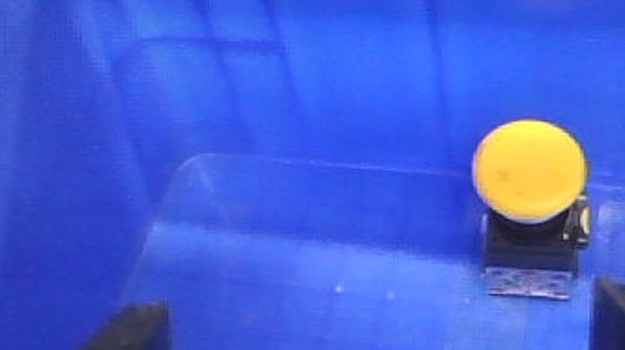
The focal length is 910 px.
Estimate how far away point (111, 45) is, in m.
0.355
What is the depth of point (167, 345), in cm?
11.3
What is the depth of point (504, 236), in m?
0.328
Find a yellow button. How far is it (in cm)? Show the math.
Position in the image: (530, 167)
Opposite edges: (474, 171), (586, 171)
Size in pixels = 586 − 474 = 112 px
Actual size ≈ 3.7 cm
Depth = focal length × actual size ÷ size in pixels = 910 × 3.7 ÷ 112 = 30.1 cm
